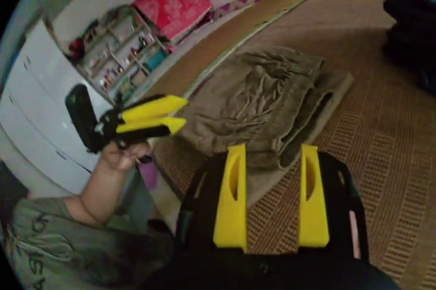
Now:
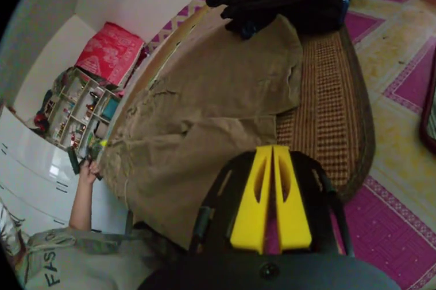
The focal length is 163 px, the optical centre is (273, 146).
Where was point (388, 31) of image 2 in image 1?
out of view
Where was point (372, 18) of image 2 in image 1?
out of view
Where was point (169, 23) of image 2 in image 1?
out of view
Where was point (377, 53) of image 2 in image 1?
out of view
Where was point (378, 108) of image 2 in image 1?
out of view
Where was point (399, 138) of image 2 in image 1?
out of view
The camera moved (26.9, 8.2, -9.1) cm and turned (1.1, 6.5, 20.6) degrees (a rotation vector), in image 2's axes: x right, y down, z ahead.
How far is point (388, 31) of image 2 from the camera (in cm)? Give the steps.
In image 1: out of view, so can't triangulate
Depth ≈ 20.6 cm
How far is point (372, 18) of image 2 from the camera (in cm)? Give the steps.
In image 1: out of view, so can't triangulate
Depth ≈ 23.2 cm
